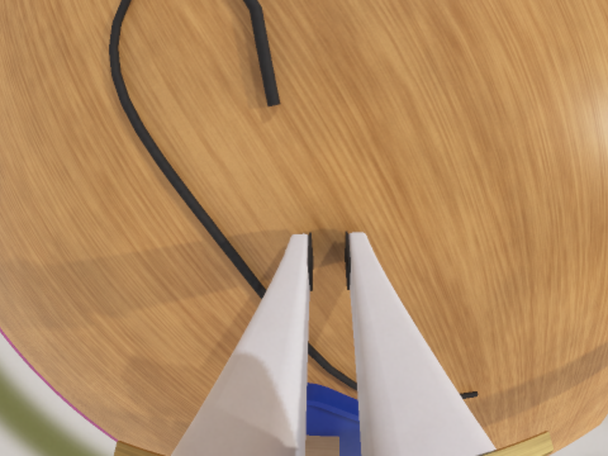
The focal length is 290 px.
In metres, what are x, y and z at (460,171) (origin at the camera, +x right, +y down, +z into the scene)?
(0.056, -0.020, 0.092)

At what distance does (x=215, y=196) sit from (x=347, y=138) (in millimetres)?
53

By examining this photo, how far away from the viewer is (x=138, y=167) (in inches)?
4.06

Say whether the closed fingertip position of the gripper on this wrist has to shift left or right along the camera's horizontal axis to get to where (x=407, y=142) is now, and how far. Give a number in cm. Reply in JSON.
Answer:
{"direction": "right", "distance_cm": 2.5}

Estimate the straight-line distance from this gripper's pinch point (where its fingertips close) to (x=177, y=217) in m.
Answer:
0.062

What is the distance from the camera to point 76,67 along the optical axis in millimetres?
85

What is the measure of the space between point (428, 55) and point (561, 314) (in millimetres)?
161

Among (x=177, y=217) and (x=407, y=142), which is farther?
(x=177, y=217)

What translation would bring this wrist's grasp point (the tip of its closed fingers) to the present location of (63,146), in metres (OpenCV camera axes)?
(-0.126, -0.045, -0.005)

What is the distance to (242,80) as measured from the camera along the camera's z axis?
0.284ft

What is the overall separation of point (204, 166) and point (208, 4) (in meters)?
0.060

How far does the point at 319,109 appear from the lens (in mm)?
89

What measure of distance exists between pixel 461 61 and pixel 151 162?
12.0cm

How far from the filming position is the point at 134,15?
76 mm

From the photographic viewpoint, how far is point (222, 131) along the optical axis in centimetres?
9.5

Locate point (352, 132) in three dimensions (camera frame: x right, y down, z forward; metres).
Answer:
(0.016, -0.032, 0.091)

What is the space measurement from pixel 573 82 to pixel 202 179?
15.5 centimetres

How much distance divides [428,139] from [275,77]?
0.056 metres

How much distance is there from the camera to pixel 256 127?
0.093 meters

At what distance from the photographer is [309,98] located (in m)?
0.087

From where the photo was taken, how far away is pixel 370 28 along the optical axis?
7.5cm

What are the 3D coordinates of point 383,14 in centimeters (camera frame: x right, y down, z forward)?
(2.4, -6.9, 7.2)
